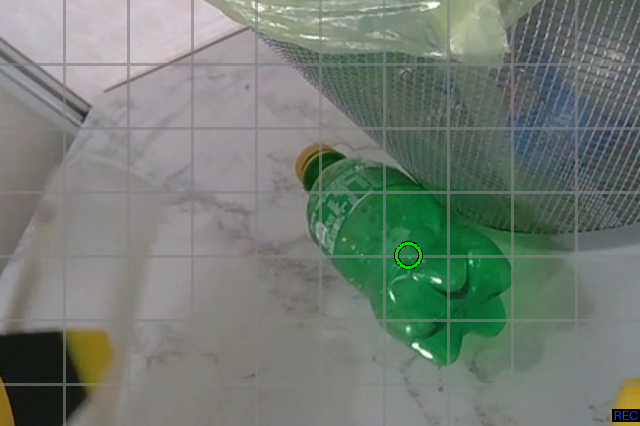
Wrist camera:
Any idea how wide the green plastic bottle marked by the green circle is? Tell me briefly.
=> About 0.058 meters, judging by the image.
